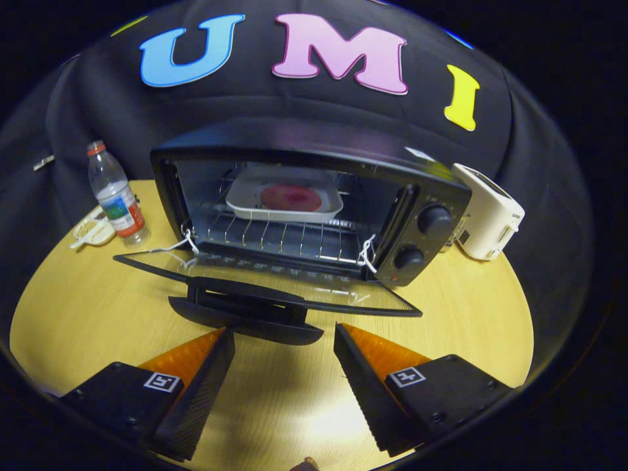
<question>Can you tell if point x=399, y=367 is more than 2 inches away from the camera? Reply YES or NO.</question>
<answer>YES</answer>
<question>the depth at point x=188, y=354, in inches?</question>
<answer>3.3 inches</answer>
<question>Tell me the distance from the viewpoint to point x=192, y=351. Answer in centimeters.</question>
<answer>8.9 centimeters</answer>
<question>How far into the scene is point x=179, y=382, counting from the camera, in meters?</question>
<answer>0.054 meters</answer>
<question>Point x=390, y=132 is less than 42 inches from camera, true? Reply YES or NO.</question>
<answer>YES</answer>
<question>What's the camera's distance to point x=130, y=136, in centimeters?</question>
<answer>44.1 centimeters</answer>
